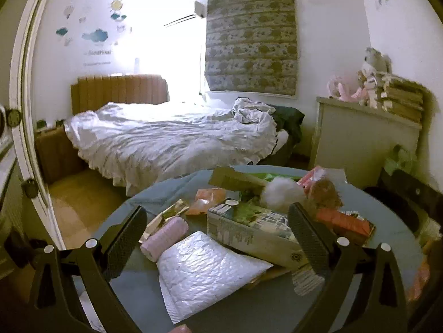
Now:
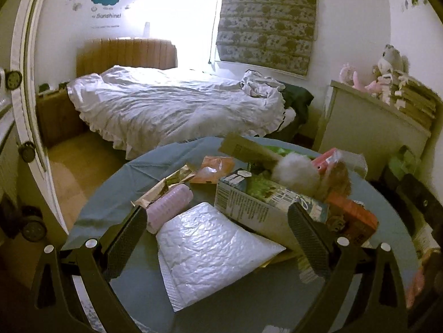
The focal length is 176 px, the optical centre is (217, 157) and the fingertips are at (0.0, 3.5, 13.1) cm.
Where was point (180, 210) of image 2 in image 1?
[177, 239]
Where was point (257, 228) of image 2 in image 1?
[246, 250]
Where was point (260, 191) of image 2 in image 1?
[245, 217]
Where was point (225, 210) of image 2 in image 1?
[217, 237]
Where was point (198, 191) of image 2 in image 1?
[193, 221]
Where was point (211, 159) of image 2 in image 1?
[204, 192]
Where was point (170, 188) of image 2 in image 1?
[167, 221]
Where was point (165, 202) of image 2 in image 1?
[163, 233]
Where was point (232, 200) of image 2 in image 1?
[221, 227]
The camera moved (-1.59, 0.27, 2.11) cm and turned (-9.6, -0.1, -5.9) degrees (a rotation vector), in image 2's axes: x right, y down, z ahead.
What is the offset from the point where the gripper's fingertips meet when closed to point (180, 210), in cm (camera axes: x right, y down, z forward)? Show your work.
In image 1: (177, 239)
Lens distortion: too large to triangulate
Depth ≈ 18.8 cm
Right of the camera ≈ -4.1 cm
Down from the camera ≈ 5.9 cm
From the fingertips = (right, down, depth) − fingertips = (-4.1, 5.9, 18.8) − (0.0, 3.5, 13.1) = (-4.1, 2.4, 5.7) cm
Would the fingertips close on that exact spot? no
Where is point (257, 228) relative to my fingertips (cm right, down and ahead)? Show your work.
In image 1: (246, 250)
Lens distortion: large, but it mostly cancels out here
Corrected for the turn = (246, 250) rotated by (9.6, 0.1, 5.9) degrees = (237, 217)
Disparity in x = 237 − 257 = -20 px
Pixels from centre = 237 − 217 = 20 px
Depth = (focal length × move right − pixels from centre × move ahead) / disparity = (176 × (-1.59) − 20 × 2.11) / (-20) = (-279.84 − 42.2) / (-20) = -322.04 / (-20) = 16.1 cm
Right of the camera ≈ 4.0 cm
Down from the camera ≈ 7.0 cm
From the fingertips = (right, down, depth) − fingertips = (4.0, 7.0, 16.1) − (0.0, 3.5, 13.1) = (4.0, 3.5, 3.0) cm
Would the fingertips close on that exact spot? no
